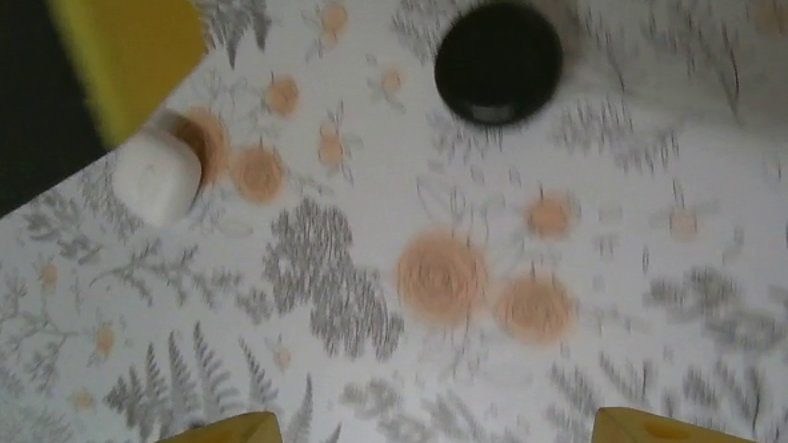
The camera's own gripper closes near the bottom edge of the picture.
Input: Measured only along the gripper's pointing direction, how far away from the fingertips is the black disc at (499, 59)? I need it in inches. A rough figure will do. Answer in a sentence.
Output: Looking down the gripper's axis, the fingertips are behind the black disc at (499, 59) by 5 inches.
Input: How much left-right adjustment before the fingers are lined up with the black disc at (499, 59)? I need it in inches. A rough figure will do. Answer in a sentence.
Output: To be in line with the black disc at (499, 59), the fingertips should slide 1 inch right.
